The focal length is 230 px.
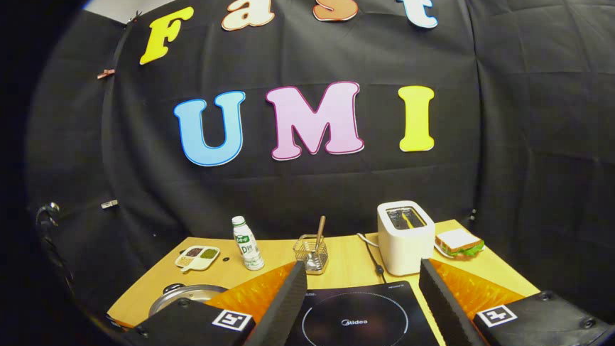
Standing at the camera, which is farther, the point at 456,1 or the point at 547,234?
the point at 456,1

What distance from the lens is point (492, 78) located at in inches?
28.16

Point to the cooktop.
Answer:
(359, 342)

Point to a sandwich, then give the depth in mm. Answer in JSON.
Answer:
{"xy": [460, 243], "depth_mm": 520}

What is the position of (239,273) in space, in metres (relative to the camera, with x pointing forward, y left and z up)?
(0.659, 0.240, -0.366)

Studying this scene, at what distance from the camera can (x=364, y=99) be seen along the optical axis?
84.2 cm

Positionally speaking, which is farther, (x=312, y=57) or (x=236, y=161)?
(x=236, y=161)

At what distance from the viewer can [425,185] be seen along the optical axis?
923mm

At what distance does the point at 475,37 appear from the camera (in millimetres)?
732

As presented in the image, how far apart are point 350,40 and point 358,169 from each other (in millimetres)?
628

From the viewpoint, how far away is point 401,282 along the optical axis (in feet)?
1.464

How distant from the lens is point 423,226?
0.501 meters

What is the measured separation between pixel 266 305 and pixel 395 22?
1.138 m

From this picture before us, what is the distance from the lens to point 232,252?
79.6 cm

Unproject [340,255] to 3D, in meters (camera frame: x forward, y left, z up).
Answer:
(0.706, -0.098, -0.311)

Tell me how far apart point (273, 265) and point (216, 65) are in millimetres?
895

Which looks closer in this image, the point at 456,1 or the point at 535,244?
the point at 535,244

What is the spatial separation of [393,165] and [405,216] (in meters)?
0.364

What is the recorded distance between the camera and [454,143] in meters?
0.867
